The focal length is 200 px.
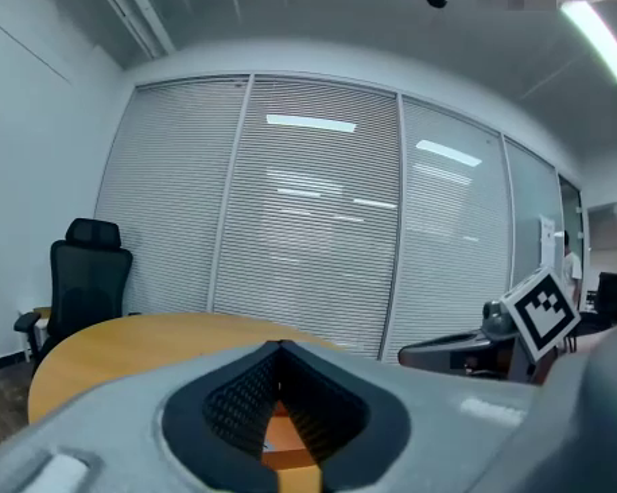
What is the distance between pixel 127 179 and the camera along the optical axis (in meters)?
1.120

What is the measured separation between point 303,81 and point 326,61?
298mm

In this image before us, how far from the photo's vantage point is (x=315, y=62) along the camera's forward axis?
1.247 m

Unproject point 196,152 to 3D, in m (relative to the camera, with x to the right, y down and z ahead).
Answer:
(-0.746, -0.635, 1.169)

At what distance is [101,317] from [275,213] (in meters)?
1.278

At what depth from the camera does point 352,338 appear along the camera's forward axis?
1.186 m

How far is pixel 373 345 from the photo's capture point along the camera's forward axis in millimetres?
1195

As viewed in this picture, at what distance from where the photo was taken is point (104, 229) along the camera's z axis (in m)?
0.922

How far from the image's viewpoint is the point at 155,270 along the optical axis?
111.8 centimetres

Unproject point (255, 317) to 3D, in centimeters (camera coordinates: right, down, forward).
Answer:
(-31.0, 42.3, 114.5)

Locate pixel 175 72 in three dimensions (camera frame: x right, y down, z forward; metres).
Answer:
(-1.074, -1.479, 1.164)

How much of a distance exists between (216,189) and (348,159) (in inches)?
33.71

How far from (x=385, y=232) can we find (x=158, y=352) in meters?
1.262

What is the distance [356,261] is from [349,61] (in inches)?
61.00

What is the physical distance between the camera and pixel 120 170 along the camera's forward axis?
1.117m

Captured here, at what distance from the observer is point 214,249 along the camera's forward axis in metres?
1.133

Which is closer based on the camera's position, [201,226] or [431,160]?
[201,226]

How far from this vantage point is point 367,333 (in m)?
1.195

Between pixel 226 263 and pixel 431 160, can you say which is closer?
pixel 226 263

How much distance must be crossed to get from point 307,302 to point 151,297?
1.038 m
